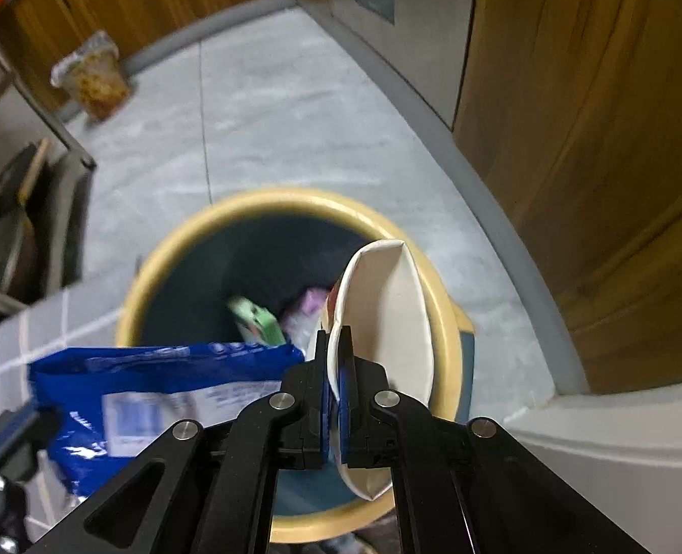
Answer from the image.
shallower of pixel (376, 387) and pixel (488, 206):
Pixel (376, 387).
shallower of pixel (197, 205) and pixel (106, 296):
Pixel (106, 296).
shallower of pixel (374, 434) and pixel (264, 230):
Pixel (374, 434).
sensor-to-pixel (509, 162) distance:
13.1 inches.
